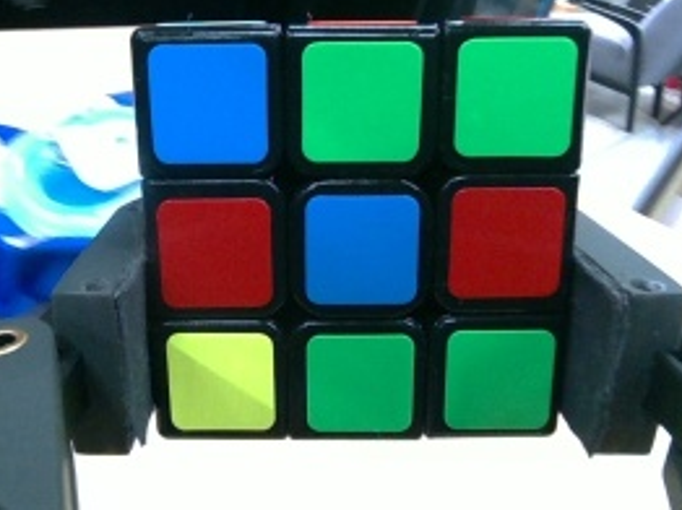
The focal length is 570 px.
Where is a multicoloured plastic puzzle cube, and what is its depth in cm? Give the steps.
Location: (360, 149)
Endpoints: (146, 231), (570, 227)
Size in pixels = sqrt((570 - 146)**2 + (231 - 227)**2) = 424 px
Physical size ~ 5.9 cm
Depth = focal length * physical size / size in pixels = 570 * 5.9 / 424 = 7.9 cm
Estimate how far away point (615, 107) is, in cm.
322.8
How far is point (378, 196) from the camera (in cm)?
7.7
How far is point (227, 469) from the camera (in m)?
0.186
